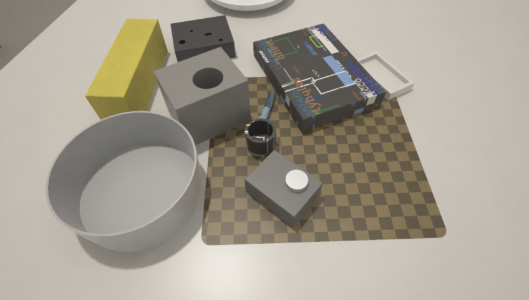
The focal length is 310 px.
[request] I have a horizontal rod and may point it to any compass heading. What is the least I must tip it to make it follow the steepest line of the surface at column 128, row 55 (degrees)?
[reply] 0 deg
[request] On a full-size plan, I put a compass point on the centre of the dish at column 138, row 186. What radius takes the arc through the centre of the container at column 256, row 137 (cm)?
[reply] 15.4 cm
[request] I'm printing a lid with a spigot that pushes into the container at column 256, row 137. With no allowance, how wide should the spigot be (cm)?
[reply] 3.1 cm
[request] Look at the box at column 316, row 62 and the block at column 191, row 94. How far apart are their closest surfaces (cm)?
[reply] 5.4 cm
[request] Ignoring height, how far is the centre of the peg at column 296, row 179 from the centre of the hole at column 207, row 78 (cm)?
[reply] 15.5 cm
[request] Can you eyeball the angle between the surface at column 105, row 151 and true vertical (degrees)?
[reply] 5 deg
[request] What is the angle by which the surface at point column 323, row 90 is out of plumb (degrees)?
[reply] 90 deg
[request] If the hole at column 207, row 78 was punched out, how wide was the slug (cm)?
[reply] 3.7 cm
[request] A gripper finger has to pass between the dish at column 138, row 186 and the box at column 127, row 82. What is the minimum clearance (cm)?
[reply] 2.4 cm
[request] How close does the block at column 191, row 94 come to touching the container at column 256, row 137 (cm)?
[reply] 2.5 cm
